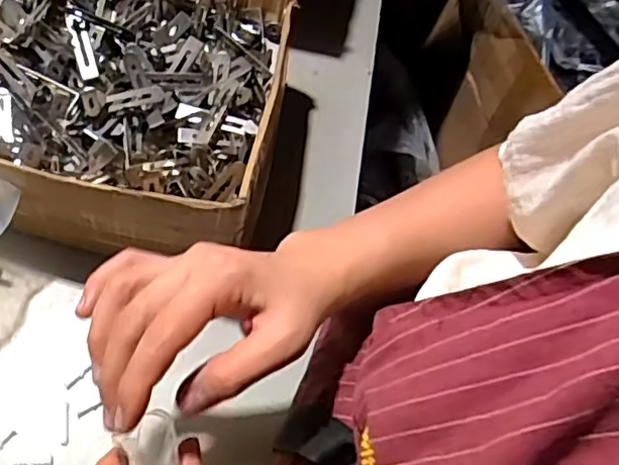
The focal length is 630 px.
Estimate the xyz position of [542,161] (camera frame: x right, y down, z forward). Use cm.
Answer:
(12.3, -4.1, 36.7)

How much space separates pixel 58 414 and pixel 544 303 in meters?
0.366

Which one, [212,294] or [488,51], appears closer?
[212,294]

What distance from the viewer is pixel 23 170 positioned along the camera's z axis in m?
0.431

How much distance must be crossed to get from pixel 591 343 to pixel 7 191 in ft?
1.302

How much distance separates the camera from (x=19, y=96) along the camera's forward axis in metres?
0.494

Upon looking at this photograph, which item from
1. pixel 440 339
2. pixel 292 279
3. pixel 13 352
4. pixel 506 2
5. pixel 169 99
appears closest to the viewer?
pixel 440 339

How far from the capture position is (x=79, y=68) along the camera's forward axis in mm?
525

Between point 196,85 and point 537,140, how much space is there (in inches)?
12.12

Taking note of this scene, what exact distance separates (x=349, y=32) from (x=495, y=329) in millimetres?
565

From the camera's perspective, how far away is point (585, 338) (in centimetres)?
24.5

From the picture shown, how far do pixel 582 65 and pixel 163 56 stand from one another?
0.555 metres

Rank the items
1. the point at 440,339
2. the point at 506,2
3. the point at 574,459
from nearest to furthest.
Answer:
the point at 574,459 → the point at 440,339 → the point at 506,2

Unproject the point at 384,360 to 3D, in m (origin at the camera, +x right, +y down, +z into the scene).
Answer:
(0.032, 0.057, 0.310)

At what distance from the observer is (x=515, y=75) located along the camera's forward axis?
0.883 m

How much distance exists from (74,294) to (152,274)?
20.7 cm

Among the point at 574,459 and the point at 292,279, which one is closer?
the point at 574,459

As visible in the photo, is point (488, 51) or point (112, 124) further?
point (488, 51)

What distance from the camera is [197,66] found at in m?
0.557

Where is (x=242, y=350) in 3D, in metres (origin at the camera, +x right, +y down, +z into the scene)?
(-0.036, 0.060, 0.333)

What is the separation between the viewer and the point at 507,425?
250 mm

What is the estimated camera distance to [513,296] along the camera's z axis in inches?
10.65

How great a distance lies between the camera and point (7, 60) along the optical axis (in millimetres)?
496
